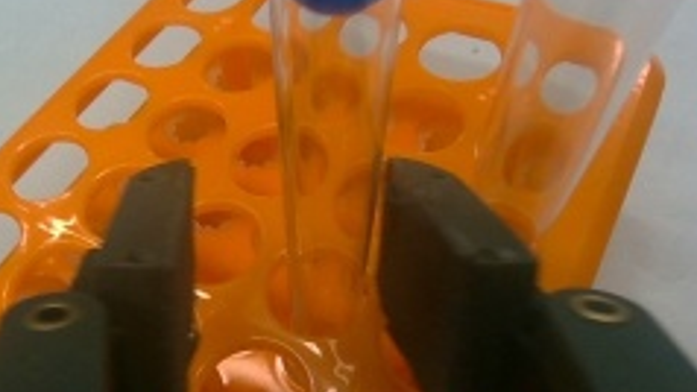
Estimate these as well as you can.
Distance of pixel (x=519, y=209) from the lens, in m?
Roughly 0.092 m.

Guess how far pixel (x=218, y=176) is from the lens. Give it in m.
Roughly 0.129 m.

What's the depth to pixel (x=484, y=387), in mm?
Roughly 79 mm.

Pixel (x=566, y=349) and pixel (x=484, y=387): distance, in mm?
Roughly 14 mm.

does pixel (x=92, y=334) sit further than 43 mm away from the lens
Yes.

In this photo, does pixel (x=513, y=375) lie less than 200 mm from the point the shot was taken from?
Yes.

